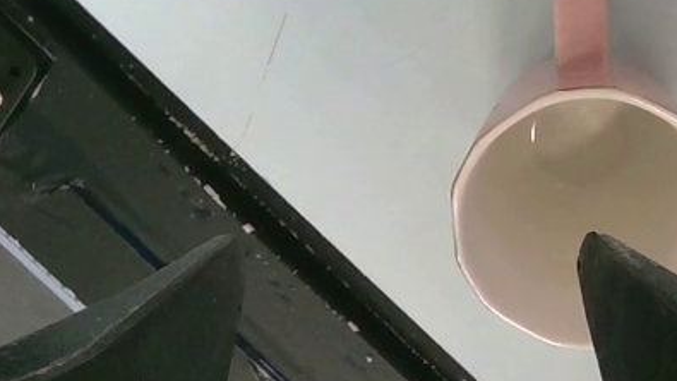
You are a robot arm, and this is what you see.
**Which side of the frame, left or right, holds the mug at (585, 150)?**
Right.

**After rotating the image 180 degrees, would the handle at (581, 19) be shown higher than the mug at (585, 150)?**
No.

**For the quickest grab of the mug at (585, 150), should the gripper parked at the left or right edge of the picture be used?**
Right.

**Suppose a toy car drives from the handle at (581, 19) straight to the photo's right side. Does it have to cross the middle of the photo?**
No.

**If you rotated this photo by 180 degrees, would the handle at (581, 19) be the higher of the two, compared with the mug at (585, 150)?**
No.

